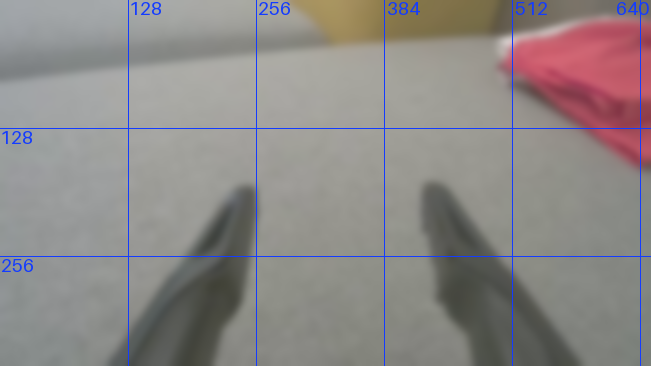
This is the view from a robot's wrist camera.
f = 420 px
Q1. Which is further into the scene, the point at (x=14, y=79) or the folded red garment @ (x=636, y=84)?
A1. the point at (x=14, y=79)

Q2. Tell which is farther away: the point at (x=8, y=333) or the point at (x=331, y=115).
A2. the point at (x=331, y=115)

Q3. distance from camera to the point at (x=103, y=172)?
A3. 21.2 centimetres

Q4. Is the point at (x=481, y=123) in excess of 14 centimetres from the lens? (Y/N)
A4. Y

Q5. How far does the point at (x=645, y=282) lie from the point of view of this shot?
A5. 20.1 centimetres

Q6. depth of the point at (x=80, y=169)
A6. 21.2 centimetres

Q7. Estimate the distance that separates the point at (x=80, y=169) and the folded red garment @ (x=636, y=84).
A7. 38.3 centimetres

